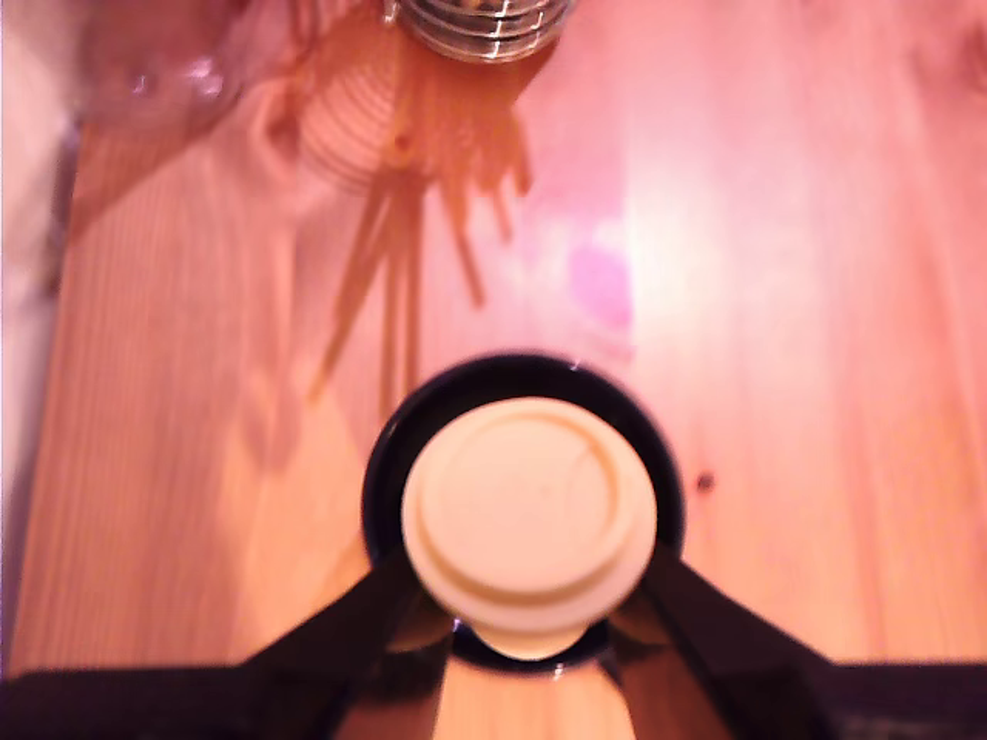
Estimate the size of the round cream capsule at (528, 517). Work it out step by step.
Physical size ≈ 3.4 cm
Opposite edges: (434, 438), (623, 597)
Size in the image = √((623 - 434)² + (597 - 438)²) = 247 px
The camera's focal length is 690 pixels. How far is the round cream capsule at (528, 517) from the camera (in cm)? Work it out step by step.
Distance = focal length × physical size / size in the image = 690 × 3.4 / 247 = 9.5 cm
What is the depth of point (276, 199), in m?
0.285
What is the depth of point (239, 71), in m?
0.296
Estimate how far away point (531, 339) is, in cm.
28.2
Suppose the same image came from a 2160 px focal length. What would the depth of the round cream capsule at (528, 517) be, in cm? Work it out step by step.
Distance = focal length × physical size / size in the image = 2160 × 3.4 / 247 = 29.7 cm
